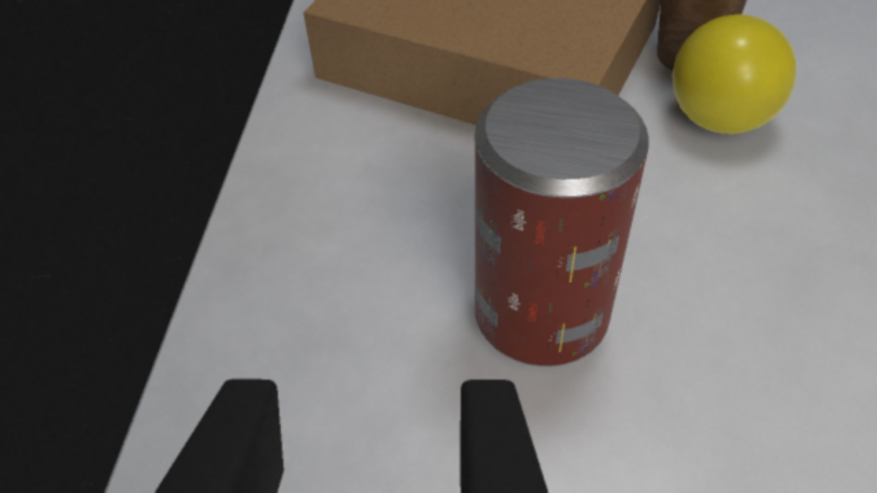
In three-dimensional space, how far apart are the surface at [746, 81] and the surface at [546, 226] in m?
0.196

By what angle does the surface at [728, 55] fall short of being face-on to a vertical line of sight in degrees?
38

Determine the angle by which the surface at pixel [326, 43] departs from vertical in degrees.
0

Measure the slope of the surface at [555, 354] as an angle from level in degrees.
90

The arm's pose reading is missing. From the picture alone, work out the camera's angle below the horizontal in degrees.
50

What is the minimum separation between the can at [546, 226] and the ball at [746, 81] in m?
0.118

